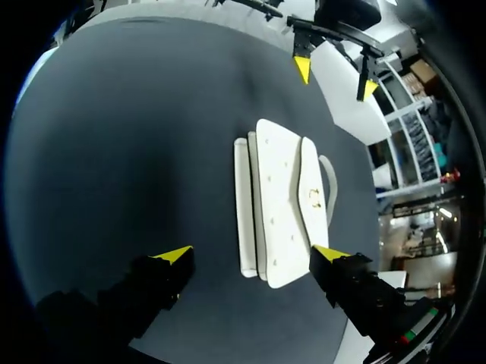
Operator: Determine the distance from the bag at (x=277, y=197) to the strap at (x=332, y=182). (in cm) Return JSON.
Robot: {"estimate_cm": 22.3}
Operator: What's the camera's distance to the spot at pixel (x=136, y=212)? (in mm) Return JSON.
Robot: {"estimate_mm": 144}
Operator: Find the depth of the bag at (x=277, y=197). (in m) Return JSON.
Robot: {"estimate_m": 0.176}
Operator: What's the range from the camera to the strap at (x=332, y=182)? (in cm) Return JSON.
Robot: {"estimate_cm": 33.4}
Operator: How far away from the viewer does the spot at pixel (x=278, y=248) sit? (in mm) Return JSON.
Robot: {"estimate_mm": 162}
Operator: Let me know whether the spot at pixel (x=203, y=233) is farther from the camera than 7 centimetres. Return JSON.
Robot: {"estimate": true}
